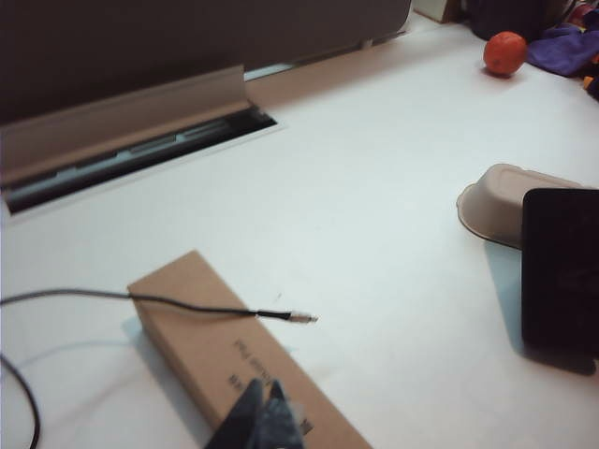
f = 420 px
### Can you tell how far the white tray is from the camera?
About 0.499 meters

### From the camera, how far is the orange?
About 0.804 meters

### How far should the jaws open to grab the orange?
About 0.078 meters

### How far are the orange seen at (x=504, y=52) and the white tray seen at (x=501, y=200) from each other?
About 0.450 meters

